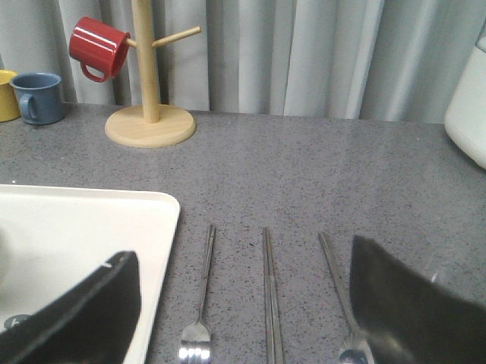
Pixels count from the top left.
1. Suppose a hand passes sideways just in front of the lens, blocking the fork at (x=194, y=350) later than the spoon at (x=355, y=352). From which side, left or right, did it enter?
right
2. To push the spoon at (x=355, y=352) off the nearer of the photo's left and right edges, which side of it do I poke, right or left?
left
